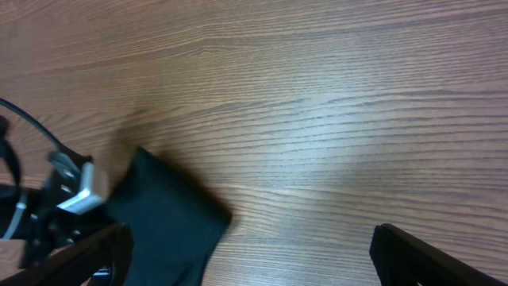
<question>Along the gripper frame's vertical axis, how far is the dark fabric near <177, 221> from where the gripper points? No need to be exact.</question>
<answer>Down by 20 centimeters.</answer>
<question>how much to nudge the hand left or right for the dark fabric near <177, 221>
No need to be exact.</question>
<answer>Left by 11 centimeters.</answer>
